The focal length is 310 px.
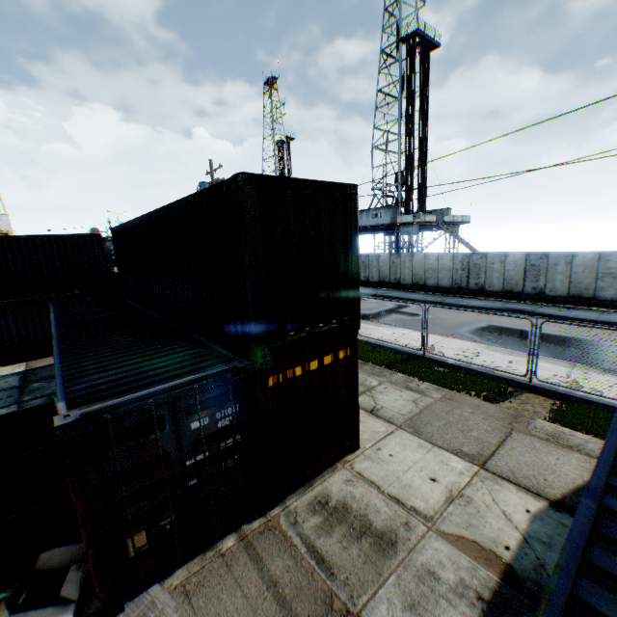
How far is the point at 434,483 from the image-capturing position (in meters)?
6.28

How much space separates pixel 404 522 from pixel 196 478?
145 inches

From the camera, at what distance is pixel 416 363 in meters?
12.2

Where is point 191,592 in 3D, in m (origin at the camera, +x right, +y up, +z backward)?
(-1.72, -4.18, -4.54)

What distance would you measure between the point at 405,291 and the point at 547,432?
21075 mm

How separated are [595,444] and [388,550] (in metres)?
5.79

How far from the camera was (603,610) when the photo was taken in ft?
5.50

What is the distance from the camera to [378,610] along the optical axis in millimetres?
4191

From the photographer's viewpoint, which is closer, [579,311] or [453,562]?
[453,562]

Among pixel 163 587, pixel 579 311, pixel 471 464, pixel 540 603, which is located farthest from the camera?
pixel 579 311

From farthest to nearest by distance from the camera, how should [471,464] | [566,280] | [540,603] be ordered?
1. [566,280]
2. [471,464]
3. [540,603]

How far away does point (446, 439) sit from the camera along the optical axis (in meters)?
7.61

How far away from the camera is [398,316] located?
20219 millimetres

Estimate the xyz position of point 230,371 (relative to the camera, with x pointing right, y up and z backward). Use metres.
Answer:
(-1.27, -1.03, -5.05)

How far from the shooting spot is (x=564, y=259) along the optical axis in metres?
19.4

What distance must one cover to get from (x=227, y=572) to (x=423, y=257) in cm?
2596

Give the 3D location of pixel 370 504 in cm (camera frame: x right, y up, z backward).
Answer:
(118, -373, -586)

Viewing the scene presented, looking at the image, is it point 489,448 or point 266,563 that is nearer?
point 266,563

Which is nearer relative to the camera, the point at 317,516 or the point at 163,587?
the point at 163,587

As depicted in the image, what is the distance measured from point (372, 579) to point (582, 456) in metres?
5.60

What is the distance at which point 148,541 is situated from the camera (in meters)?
4.51

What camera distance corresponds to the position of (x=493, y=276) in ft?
74.5

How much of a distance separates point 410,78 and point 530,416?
38.0m
